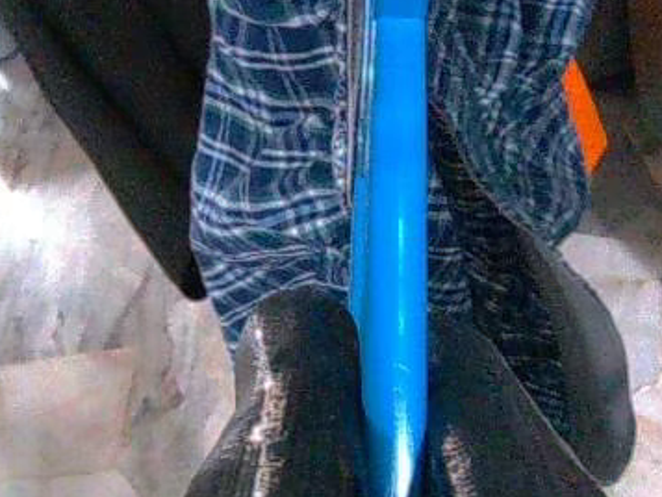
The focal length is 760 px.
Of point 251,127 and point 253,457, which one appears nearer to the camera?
point 253,457

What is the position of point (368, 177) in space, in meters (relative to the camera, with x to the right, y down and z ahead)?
(0.004, -0.008, 0.087)

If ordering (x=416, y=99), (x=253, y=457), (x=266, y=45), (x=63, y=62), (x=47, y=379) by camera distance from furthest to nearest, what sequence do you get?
(x=47, y=379), (x=63, y=62), (x=266, y=45), (x=416, y=99), (x=253, y=457)

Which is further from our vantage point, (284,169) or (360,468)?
(284,169)

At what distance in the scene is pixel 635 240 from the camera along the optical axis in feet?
3.29

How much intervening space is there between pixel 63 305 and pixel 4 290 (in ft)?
0.48

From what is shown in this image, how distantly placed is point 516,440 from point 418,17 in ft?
0.18

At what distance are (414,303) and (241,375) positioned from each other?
0.78 inches

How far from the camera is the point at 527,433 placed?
0.07 meters

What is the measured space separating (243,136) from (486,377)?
0.18m

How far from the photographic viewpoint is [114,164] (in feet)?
2.06

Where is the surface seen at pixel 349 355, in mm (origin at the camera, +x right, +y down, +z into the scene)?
(2, 11, 76)

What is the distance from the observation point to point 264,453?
62mm

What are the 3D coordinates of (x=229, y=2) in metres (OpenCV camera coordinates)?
(-0.027, -0.064, 0.202)

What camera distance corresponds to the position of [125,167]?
0.63 m

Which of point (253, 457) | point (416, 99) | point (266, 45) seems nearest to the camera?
point (253, 457)

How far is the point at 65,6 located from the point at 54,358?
0.73 m

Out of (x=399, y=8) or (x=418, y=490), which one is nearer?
(x=418, y=490)

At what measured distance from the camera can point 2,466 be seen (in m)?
1.03

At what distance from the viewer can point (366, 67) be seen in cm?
9.5

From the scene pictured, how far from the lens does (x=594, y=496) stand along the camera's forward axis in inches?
2.45

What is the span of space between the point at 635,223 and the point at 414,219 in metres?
1.02

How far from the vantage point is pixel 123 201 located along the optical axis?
65.1cm
